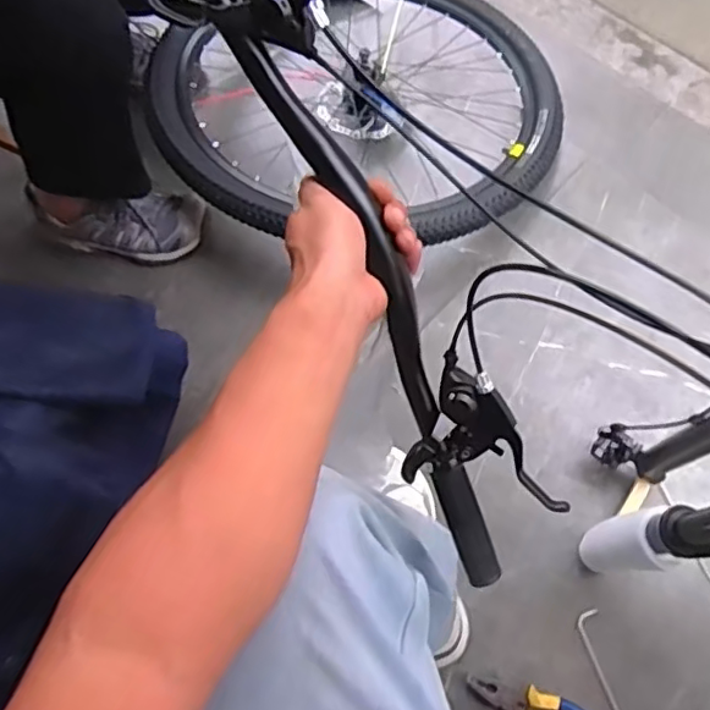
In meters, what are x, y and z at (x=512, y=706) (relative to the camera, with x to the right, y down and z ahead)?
(0.196, 0.422, 0.812)

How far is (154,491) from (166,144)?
764 mm

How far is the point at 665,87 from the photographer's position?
139.4 cm

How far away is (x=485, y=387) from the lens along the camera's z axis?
551mm

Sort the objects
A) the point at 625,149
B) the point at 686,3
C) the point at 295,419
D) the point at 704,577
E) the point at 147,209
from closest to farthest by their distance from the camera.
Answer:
1. the point at 295,419
2. the point at 704,577
3. the point at 147,209
4. the point at 625,149
5. the point at 686,3

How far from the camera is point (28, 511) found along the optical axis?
0.79 metres

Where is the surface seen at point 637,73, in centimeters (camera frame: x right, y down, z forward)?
(63.6, -63.1, 142.9)

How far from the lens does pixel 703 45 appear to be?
57.07 inches

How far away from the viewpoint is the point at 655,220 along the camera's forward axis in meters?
1.02

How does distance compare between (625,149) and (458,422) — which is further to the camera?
(625,149)

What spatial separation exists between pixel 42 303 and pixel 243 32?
45.7 centimetres

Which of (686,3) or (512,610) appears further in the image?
(686,3)

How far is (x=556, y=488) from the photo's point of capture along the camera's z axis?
909 mm

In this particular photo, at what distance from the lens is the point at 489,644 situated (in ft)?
2.76

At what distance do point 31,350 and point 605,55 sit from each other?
1311mm

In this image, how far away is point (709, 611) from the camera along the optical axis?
80.6 centimetres

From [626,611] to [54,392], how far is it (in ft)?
2.36

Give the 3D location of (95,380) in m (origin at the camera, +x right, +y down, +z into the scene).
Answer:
(-0.272, 0.026, 0.828)

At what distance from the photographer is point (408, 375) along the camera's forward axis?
0.55 metres

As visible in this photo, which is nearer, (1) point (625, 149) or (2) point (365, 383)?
(2) point (365, 383)

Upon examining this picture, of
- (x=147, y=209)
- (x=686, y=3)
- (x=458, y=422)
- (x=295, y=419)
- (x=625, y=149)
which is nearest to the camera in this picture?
(x=295, y=419)

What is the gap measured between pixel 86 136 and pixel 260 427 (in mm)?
634

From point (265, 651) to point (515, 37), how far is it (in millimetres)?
1073
